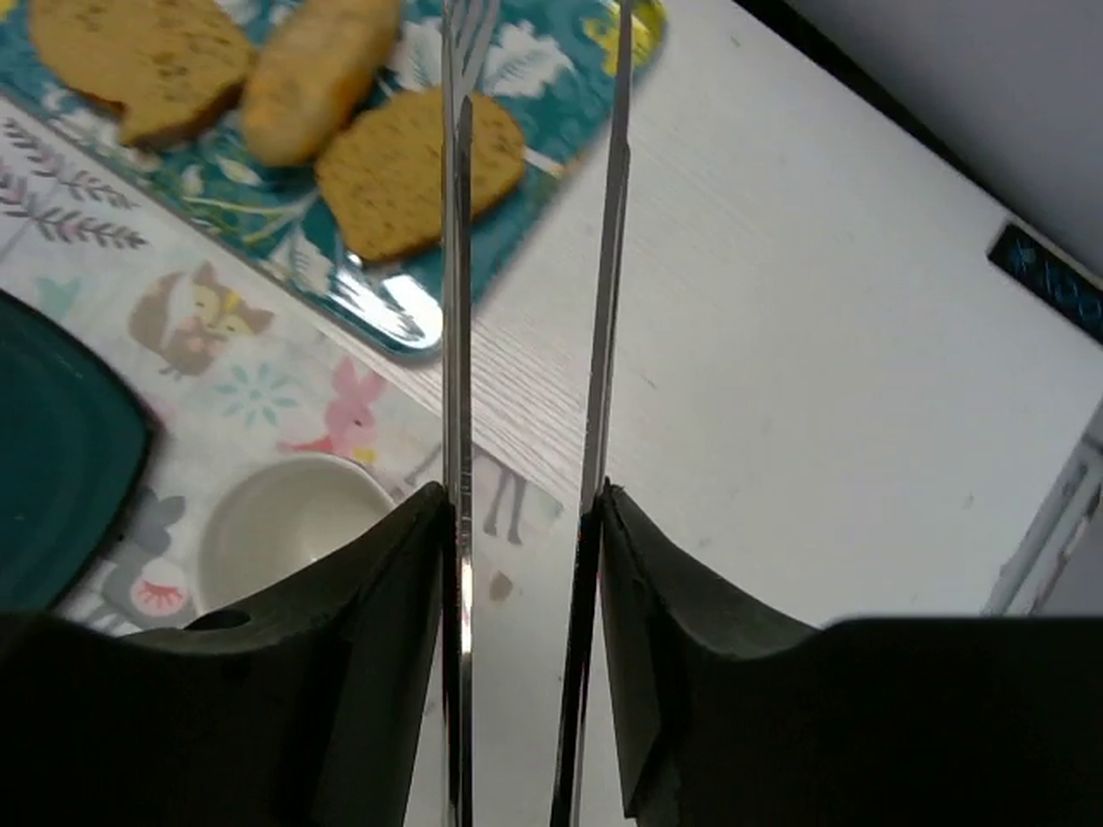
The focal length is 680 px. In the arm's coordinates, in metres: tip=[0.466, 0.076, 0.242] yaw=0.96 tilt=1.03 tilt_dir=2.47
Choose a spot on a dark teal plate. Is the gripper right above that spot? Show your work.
Dark teal plate: pixel (74, 426)
Where the gripper would land: (494, 508)
Gap right in the picture ≈ -0.213 m
Gap up in the picture ≈ 0.038 m
Picture right, in the arm's axes = (cos(yaw), sin(yaw)) = (cos(0.96), sin(0.96)) = (0.574, 0.819)
Picture up, in the arm's axes = (-sin(yaw), cos(yaw)) = (-0.819, 0.574)
Move = gap right * picture right + gap up * picture up = -0.213 * (0.574, 0.819) + 0.038 * (-0.819, 0.574) = (-0.153, -0.153) m
New position = tip + move = (0.466, 0.076) + (-0.153, -0.153) = (0.313, -0.077) m
Distance to move = sqrt((-0.153)^2 + (-0.153)^2) = 0.216 m
Lined up (within 0.02 m)? 0.216 >= 0.02, so no
